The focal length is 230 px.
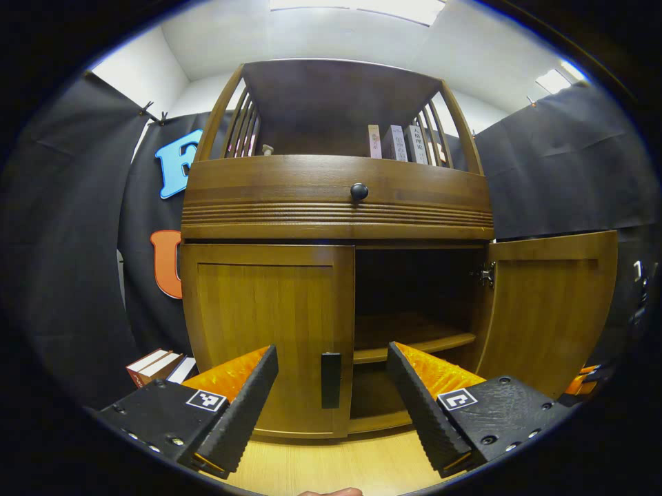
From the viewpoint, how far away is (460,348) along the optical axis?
1.198 ft

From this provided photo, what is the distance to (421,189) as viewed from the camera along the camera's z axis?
12.78 inches

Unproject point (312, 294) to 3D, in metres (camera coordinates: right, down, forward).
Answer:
(-0.026, 0.075, 0.307)

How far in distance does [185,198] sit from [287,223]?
7.01 inches

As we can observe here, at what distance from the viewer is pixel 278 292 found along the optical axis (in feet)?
0.987

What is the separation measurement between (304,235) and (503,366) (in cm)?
41.3

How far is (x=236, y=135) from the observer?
48.5cm

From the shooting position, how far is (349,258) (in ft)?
1.011

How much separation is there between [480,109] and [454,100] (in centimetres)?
125.4

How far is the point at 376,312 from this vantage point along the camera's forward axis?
23.23 inches

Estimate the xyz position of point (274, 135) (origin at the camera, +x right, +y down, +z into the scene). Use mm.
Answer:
(-217, -487, 721)

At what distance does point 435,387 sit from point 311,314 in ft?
0.807

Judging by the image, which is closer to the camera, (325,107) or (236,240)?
(236,240)

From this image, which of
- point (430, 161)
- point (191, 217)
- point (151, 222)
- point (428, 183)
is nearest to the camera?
point (191, 217)

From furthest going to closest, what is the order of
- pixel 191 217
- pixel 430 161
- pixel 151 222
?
pixel 151 222, pixel 430 161, pixel 191 217

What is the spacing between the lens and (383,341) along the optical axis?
1.237ft

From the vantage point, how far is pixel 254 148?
26.48 inches

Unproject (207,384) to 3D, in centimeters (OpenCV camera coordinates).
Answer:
(-6.3, 7.8, 7.8)

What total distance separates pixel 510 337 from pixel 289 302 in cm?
36.2

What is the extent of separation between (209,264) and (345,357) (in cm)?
26.4

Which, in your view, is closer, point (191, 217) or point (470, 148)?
point (191, 217)

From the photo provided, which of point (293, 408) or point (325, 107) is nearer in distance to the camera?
point (293, 408)

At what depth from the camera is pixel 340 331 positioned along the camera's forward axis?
0.312m
